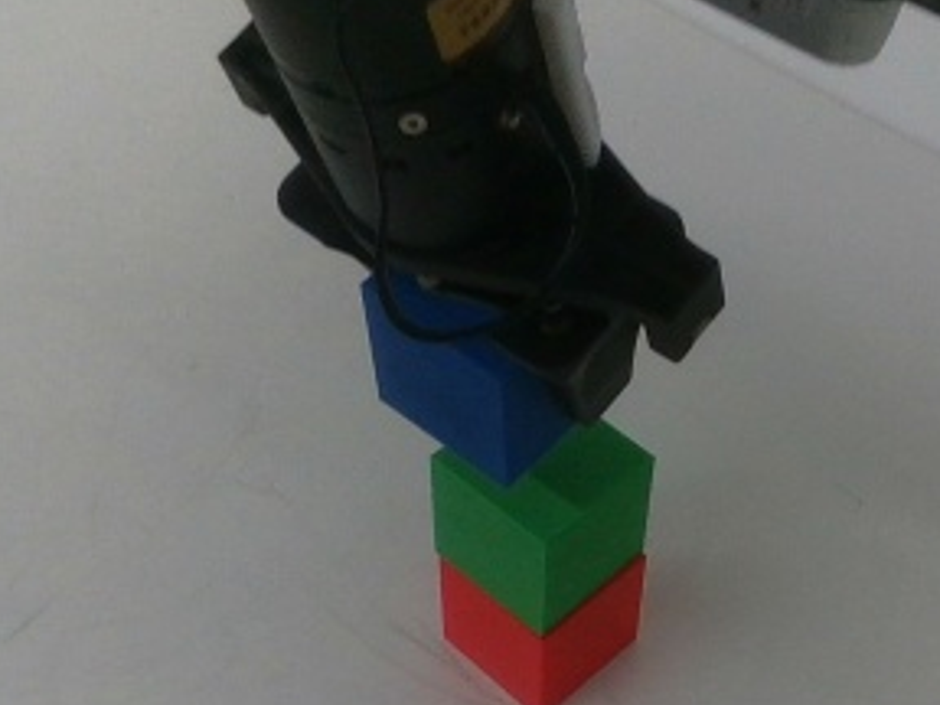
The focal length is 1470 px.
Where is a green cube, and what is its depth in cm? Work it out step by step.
Location: (543, 533)
Edges: (441, 551), (643, 514)
Span in the image = sqrt((643 - 441)**2 + (551 - 514)**2) = 205 px
Physical span ~ 6.7 cm
Distance from the camera = focal length * physical span / span in the image = 1470 * 6.7 / 205 = 48.0 cm
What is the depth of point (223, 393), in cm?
59.7
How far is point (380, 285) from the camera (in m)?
0.348
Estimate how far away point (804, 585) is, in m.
0.559
